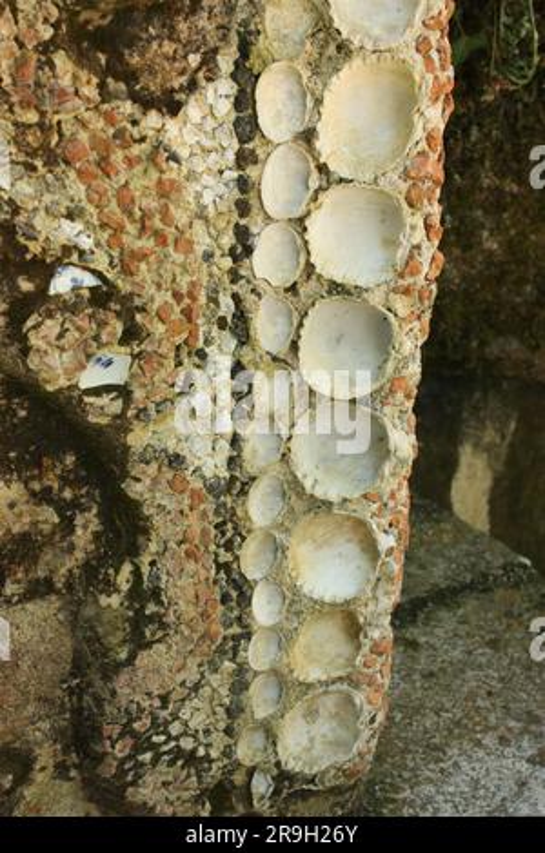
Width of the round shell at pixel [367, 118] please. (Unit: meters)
Around 0.062 meters, I'd say.
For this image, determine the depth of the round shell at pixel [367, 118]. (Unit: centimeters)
Around 99.9 centimeters.
